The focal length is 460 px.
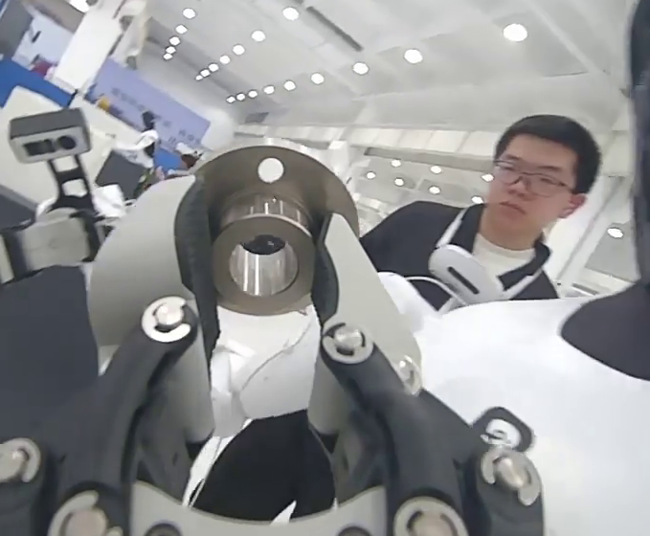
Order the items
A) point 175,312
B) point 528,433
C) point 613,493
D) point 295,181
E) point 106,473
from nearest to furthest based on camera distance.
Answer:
point 106,473 → point 175,312 → point 295,181 → point 613,493 → point 528,433

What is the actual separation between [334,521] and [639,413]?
0.238 m

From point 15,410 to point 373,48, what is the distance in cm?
646.7

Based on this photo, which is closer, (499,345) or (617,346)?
(617,346)

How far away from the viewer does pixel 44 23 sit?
18.087 ft

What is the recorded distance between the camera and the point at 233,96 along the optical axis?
668.7cm

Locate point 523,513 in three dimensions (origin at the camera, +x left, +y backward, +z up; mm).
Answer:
(-30, -76, -37)

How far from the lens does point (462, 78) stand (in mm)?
6321

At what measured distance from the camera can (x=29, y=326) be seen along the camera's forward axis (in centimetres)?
111.1

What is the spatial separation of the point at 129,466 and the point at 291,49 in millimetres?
7669

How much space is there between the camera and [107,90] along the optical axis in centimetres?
587.6

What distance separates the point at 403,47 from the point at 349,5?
36.55 inches

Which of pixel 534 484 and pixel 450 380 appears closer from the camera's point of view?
pixel 534 484

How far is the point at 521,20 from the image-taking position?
4.868 m

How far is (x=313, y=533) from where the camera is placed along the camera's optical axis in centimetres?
6.5

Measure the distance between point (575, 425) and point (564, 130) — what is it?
623 mm

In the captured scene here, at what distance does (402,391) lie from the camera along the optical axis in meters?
0.087

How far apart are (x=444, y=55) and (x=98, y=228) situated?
6.415 m

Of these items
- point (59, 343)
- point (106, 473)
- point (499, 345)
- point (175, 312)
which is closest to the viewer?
point (106, 473)

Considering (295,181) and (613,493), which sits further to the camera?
(613,493)

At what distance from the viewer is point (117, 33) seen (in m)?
5.753

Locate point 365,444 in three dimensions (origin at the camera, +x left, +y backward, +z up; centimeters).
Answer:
(-0.7, -8.6, -3.1)

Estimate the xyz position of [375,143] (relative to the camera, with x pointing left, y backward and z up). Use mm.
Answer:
(-791, -7160, 1942)
